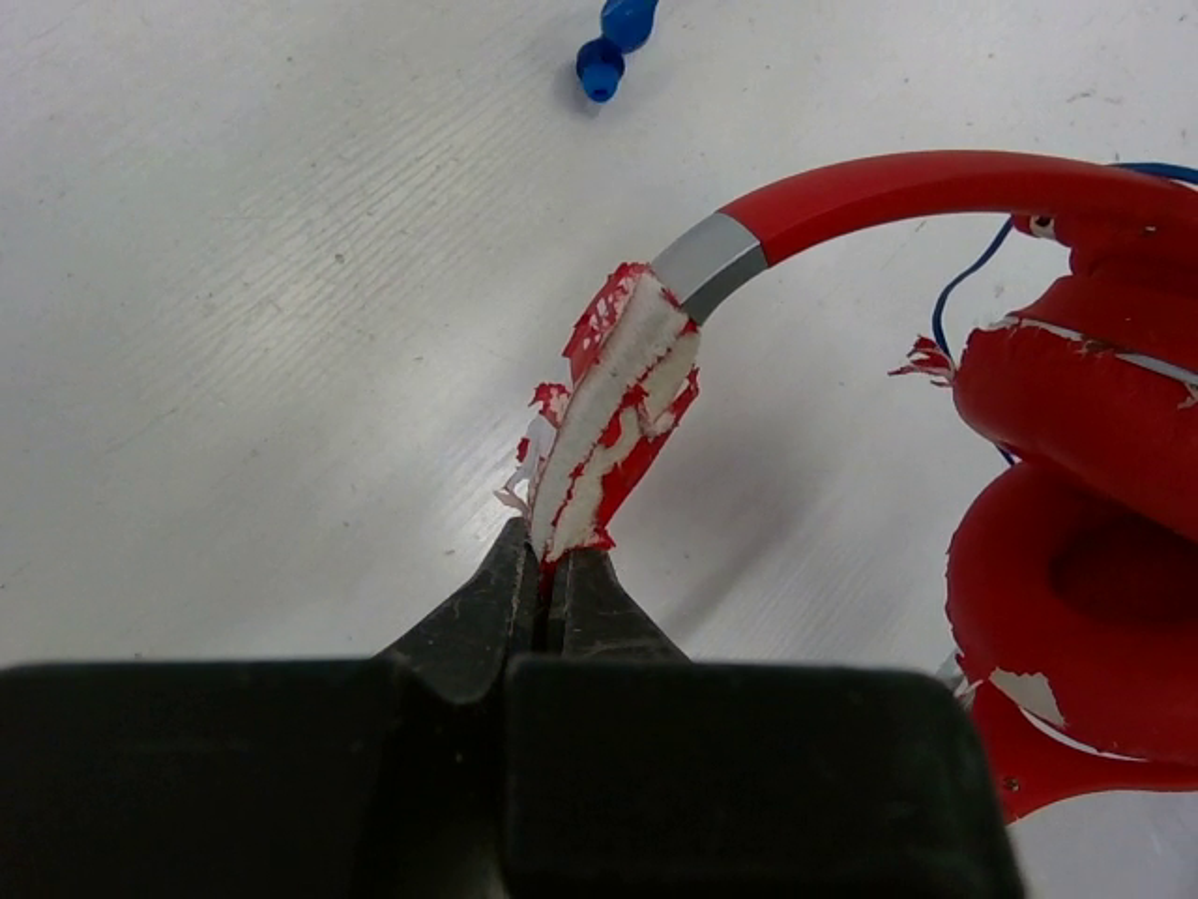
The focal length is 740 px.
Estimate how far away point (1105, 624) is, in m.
0.154
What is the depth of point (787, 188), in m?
0.112
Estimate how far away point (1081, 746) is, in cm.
17.1
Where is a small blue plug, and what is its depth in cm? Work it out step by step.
Pixel: (601, 60)
Edge pixels: (577, 70), (624, 70)
Size in pixels = 624 - 577 = 47 px
Real size ≈ 1.6 cm
Distance from the camera = focal length * real size / size in pixels = 740 * 1.6 / 47 = 25.2 cm
